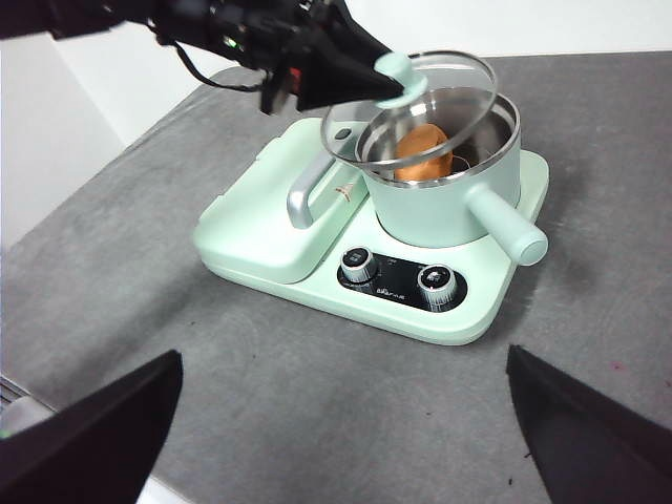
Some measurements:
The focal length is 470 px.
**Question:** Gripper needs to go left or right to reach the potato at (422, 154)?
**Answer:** right

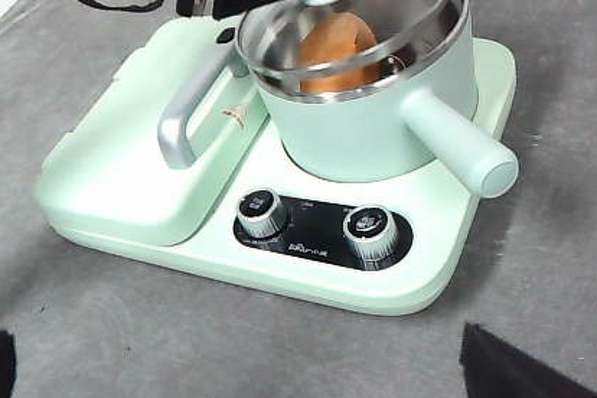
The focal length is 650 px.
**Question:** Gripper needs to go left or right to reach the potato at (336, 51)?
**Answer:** right

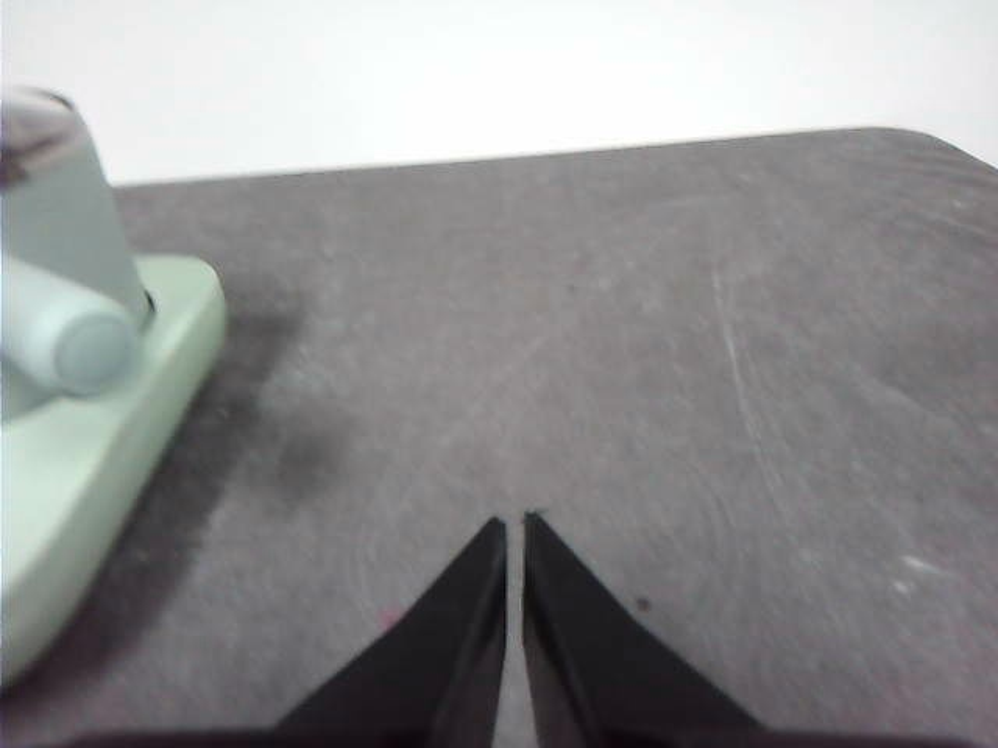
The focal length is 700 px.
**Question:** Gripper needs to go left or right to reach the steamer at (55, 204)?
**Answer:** left

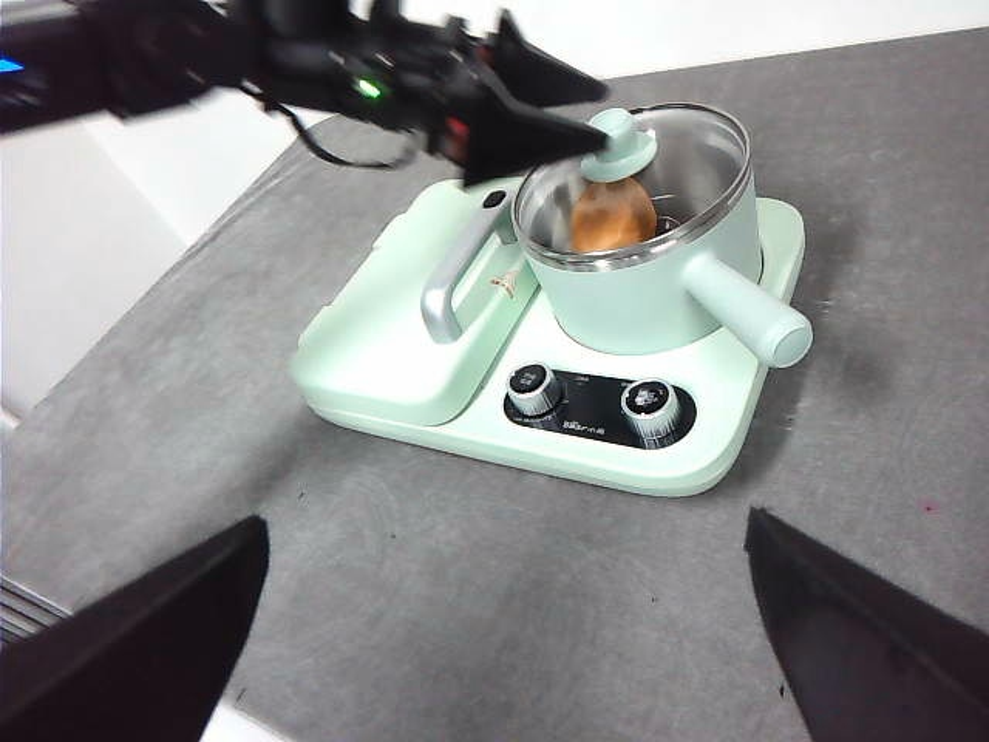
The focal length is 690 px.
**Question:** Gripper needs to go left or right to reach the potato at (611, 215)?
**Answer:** right

